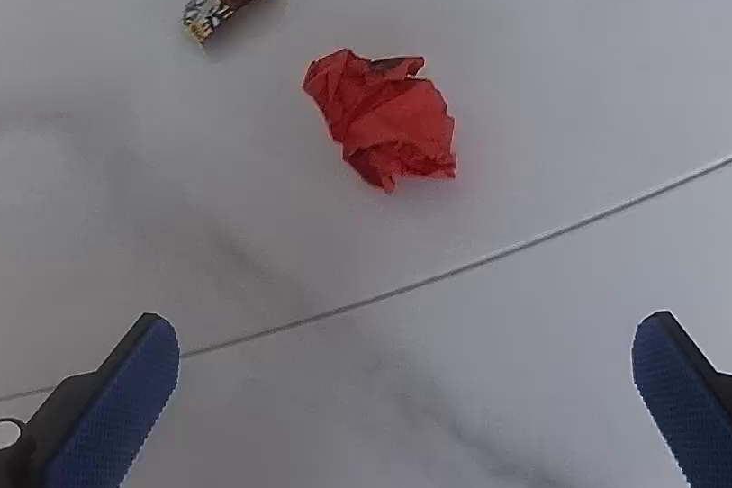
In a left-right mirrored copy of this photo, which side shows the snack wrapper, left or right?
right
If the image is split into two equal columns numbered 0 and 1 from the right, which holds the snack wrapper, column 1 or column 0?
column 1
